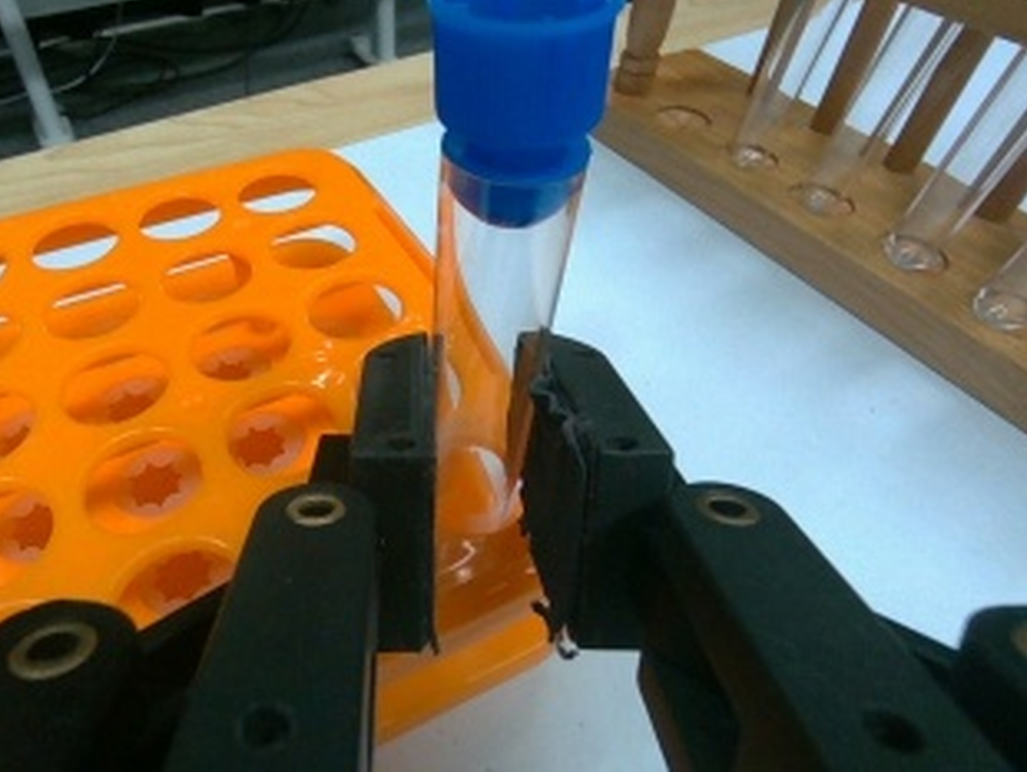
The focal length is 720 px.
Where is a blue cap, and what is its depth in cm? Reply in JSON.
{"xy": [525, 28], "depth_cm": 5.0}
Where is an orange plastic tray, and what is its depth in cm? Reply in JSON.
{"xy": [21, 395], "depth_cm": 12.2}
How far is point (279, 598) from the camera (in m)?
0.058
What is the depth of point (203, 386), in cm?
12.4
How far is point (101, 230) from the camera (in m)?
0.157
